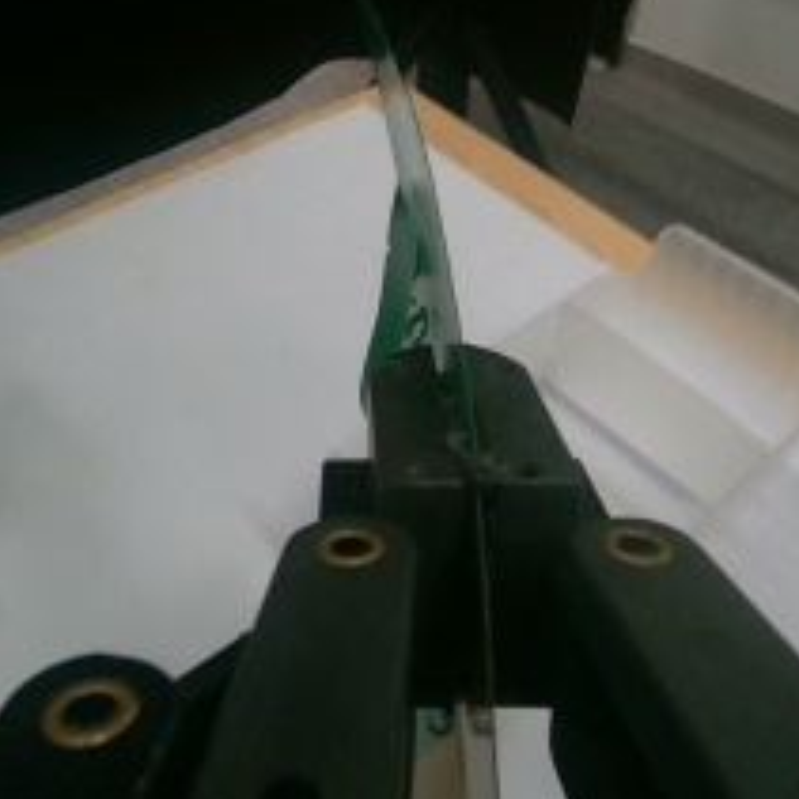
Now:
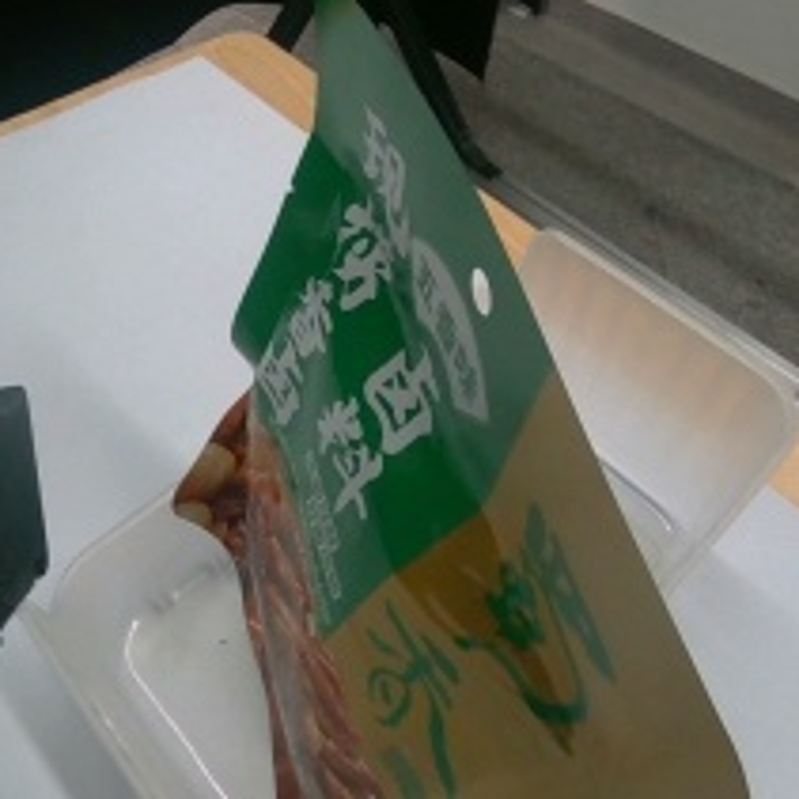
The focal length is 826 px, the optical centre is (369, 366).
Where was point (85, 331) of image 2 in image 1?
[302, 309]
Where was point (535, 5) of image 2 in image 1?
[612, 58]
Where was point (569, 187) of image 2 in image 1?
[648, 224]
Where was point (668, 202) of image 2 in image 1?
[743, 239]
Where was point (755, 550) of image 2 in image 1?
out of view
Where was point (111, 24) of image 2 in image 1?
[231, 78]
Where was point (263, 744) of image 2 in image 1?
hidden
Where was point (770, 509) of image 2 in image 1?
out of view
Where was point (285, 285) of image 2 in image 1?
moved
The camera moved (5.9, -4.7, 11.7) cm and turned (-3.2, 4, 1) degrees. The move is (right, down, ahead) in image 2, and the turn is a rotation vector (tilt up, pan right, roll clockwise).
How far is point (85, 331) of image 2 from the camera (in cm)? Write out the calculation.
Same point in image 1: (302, 309)
Lens distortion: small
Without the rotation = (302, 309) rotated by (3.2, -4, -1) degrees = (242, 263)
Disparity in x = 242 - 85 = 157 px
Pixels from centre = 242 - 369 = -127 px
Depth = (focal length * move right - pixels from centre * move ahead) / disparity = (826 * 5.9 - (-127) * 11.7) / 157 = (4873.4 - (-1485.9)) / 157 = 6359.3 / 157 = 40.5 cm
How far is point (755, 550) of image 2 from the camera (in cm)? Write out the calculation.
Same point in image 1: out of view, so can't triangulate
Estimated depth: about 34.0 cm
